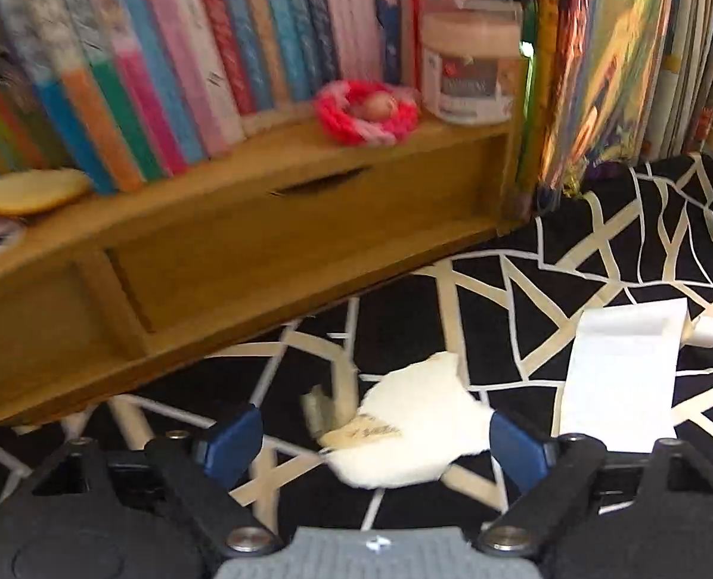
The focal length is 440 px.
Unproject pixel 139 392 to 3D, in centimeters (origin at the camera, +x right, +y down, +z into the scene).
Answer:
(-11.0, 5.1, 20.1)

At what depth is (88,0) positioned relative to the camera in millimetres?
126

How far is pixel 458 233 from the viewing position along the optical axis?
26.6 cm

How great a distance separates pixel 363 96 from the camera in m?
0.21

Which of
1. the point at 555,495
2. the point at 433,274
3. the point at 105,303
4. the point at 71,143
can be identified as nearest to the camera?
the point at 555,495

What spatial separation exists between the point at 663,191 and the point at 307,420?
281 mm

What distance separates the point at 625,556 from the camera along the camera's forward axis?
0.05m

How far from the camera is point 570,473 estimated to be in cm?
7.0

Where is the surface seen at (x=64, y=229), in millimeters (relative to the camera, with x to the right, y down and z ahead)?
(-134, -29, 171)

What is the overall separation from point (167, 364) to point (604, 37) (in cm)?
30.6

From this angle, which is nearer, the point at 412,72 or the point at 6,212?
the point at 6,212

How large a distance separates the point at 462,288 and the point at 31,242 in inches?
8.68

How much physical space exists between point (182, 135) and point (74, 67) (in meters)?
0.06

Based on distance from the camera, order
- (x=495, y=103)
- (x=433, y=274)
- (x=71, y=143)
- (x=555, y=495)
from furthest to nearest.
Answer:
1. (x=433, y=274)
2. (x=495, y=103)
3. (x=71, y=143)
4. (x=555, y=495)

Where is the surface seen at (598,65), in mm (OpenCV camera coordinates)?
(140, -134, 209)

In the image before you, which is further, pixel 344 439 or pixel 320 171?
pixel 320 171

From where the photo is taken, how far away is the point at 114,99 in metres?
0.16

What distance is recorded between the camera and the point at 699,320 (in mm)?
189

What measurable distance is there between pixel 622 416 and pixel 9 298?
294 millimetres

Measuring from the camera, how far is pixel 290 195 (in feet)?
0.71

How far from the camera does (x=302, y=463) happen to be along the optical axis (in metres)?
0.18

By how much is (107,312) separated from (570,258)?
0.26m

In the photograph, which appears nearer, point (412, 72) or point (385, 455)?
point (385, 455)
